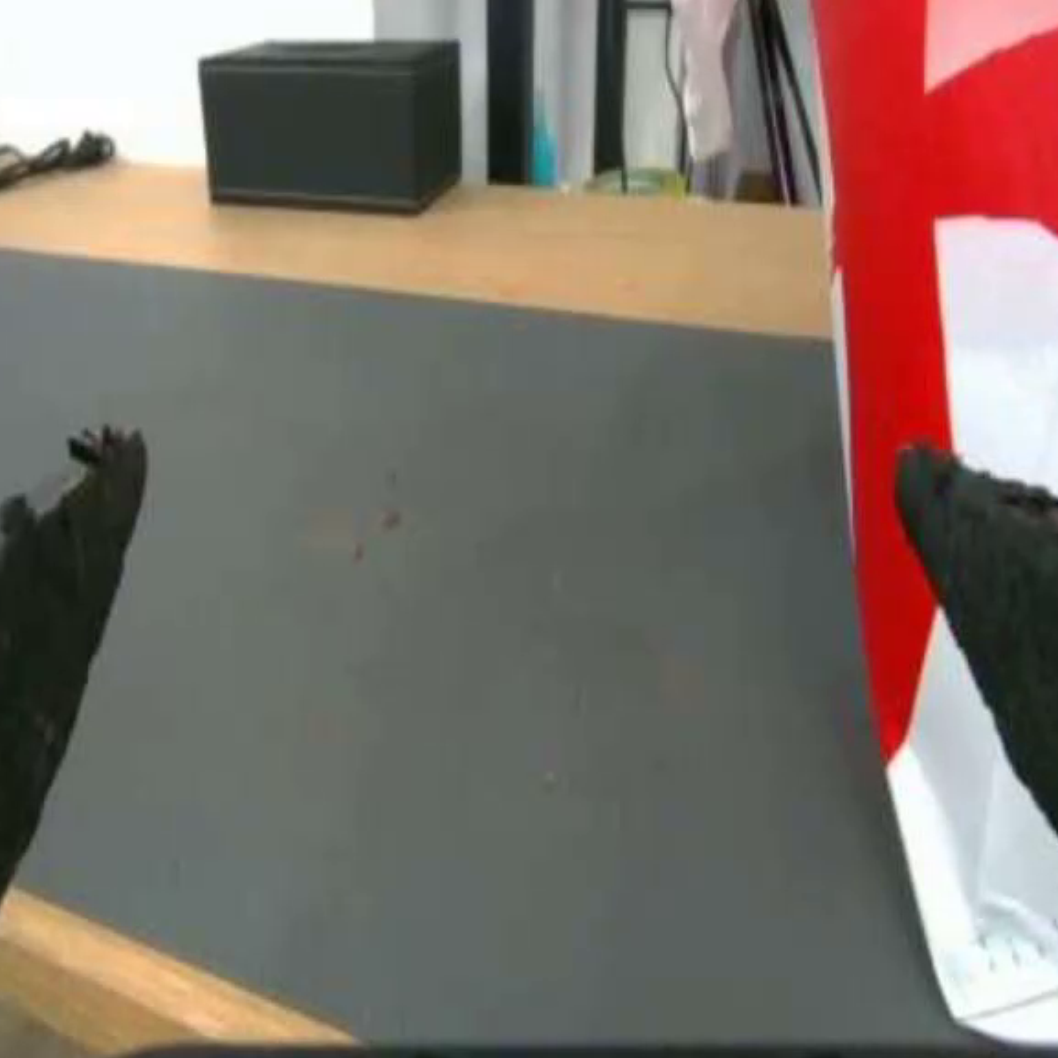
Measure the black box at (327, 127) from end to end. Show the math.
True span ≈ 22.6 cm
Endpoints: (206, 128), (461, 126)
Apparent span = √((461 − 206)² + (128 − 126)²) = 255 px
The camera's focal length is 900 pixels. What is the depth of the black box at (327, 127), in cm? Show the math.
Depth = focal length × true span ÷ apparent span = 900 × 22.6 ÷ 255 = 79.8 cm
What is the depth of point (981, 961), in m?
0.21
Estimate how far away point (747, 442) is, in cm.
43.1
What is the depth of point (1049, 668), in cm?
9.6
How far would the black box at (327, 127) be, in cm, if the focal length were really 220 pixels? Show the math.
Depth = focal length × true span ÷ apparent span = 220 × 22.6 ÷ 255 = 19.5 cm
